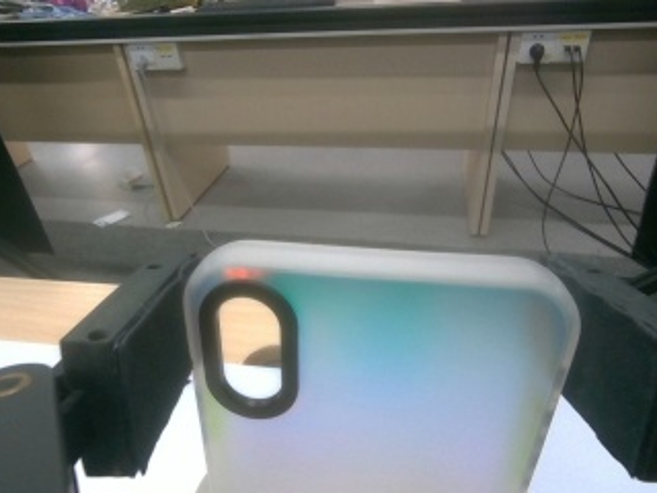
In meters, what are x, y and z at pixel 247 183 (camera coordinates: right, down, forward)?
(-0.376, -0.290, 2.062)

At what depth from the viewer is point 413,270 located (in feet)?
0.220

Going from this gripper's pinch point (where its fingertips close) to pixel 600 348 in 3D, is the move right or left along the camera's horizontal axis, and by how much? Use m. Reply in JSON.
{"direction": "right", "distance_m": 0.040}

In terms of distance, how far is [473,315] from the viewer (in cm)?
6.9

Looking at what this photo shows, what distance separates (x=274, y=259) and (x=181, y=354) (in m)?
0.032

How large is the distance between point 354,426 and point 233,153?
2.421 metres

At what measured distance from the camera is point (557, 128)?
4.296 feet

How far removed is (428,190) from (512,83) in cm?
68.1

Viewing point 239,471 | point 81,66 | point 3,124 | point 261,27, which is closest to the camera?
point 239,471

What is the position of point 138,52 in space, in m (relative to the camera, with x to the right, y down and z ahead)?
(-0.616, -0.629, 1.432)

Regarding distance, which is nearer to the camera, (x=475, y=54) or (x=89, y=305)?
(x=89, y=305)

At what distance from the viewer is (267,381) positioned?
297 mm

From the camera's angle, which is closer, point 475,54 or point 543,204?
point 475,54

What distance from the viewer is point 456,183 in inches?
77.34

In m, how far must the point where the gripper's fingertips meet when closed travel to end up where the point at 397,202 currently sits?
1.771

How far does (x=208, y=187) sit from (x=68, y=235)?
0.603 metres

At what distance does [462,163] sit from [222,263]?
2202mm

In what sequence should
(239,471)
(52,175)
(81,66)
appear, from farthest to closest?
(52,175)
(81,66)
(239,471)

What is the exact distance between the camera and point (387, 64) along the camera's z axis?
136.9 cm

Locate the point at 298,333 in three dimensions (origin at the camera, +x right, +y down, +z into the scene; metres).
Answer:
(-0.005, 0.014, 0.071)

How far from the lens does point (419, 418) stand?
3.08 inches

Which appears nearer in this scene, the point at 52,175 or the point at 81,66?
the point at 81,66

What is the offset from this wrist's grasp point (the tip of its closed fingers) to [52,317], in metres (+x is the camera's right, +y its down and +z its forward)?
(-0.254, 0.054, 0.280)

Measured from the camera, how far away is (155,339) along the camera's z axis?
0.075 meters

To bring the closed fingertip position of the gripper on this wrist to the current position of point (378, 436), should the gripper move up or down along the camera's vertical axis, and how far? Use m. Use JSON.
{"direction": "down", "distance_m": 0.025}

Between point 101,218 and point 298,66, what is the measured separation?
106.6 centimetres

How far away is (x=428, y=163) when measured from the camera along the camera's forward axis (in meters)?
2.158
